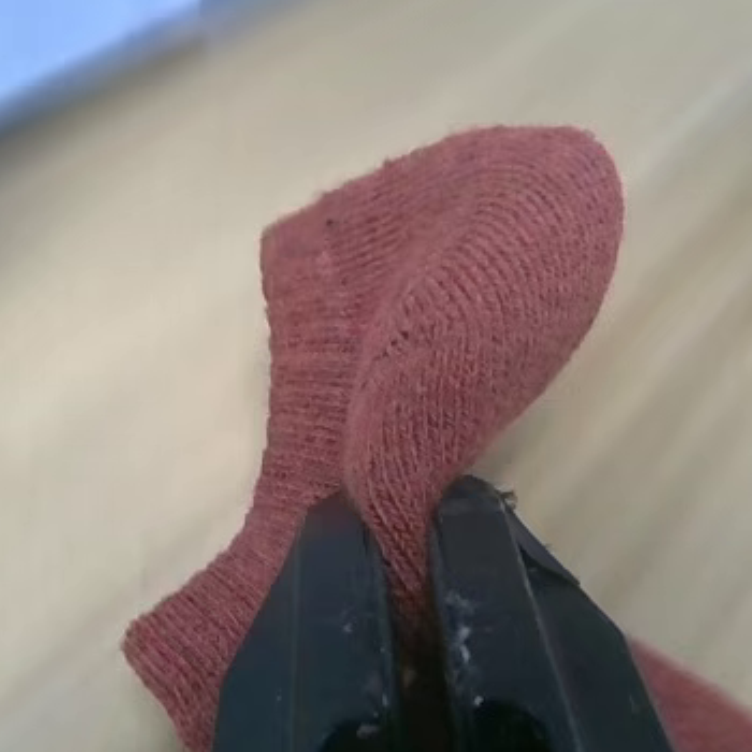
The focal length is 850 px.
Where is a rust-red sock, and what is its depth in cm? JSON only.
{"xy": [439, 314], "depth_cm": 9.3}
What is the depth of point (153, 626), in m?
0.119
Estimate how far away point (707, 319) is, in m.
0.206
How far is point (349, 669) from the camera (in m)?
0.068
